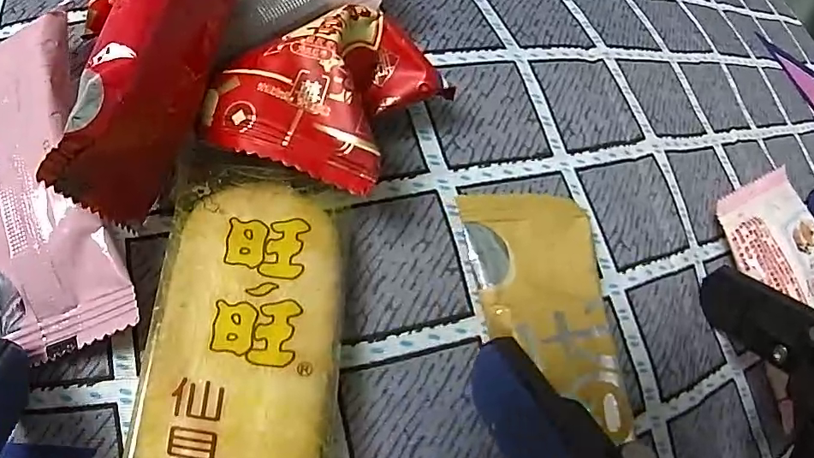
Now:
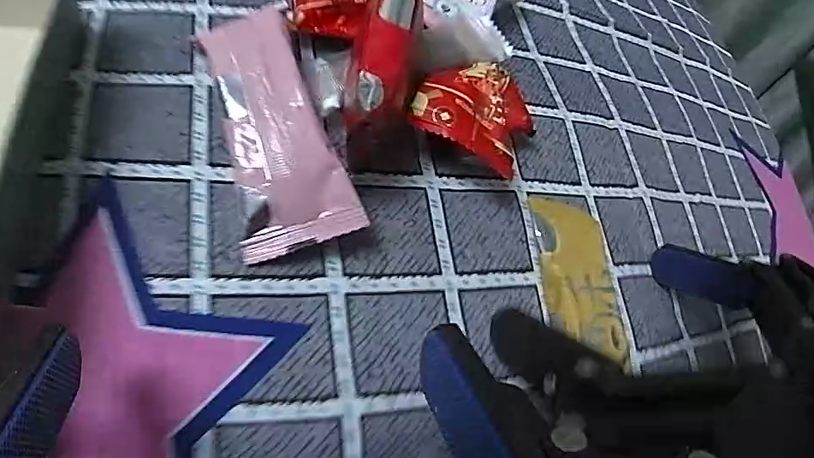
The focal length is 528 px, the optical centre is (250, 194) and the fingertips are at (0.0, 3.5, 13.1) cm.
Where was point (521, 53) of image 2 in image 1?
out of view
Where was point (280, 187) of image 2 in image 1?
[27, 264]
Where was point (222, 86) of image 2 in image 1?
out of view
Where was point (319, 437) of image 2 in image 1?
out of view
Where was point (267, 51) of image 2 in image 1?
[23, 74]
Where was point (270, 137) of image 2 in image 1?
[16, 194]
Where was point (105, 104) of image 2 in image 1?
out of view
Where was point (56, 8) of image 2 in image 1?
out of view
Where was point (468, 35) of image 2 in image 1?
out of view
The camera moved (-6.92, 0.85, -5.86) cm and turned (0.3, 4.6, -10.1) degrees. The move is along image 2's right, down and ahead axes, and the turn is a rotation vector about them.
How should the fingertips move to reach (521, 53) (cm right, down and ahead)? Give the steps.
In image 1: out of view, so can't triangulate
Estimated depth ≈ 23.4 cm
Right of the camera ≈ 13.7 cm
Down from the camera ≈ -7.1 cm
From the fingertips = (right, down, depth) − fingertips = (13.7, -7.1, 23.4) − (0.0, 3.5, 13.1) = (13.7, -10.6, 10.3) cm
Between the fingers? no
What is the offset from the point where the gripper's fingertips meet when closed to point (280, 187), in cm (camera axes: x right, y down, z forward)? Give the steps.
In image 1: (27, 264)
Lens distortion: large, but it has little effect on this depth
Without the rotation = (27, 264) rotated by (-0.3, -4.6, 10.1) degrees = (-34, 224)
Parallax in x = -34 − 280 = -314 px
Pixels from centre = -34 − 250 = -284 px
Depth = (focal length × move right − pixels from centre × move ahead) ÷ parallax = (528 × (-6.92) − (-284) × (-5.86)) ÷ (-314) = (-3653.76 − 1664.24) ÷ (-314) = -5318 ÷ (-314) = 16.9 cm
Right of the camera = (x − centre x) × depth ÷ focal length = (280 − 250) × 16.9 ÷ 528 = 1.0 cm
Down from the camera = (y − centre y) × depth ÷ focal length = (187 − 194) × 16.9 ÷ 528 = -0.2 cm
From the fingertips = (right, down, depth) − fingertips = (1.0, -0.2, 16.9) − (0.0, 3.5, 13.1) = (1.0, -3.7, 3.8) cm
Between the fingers? no
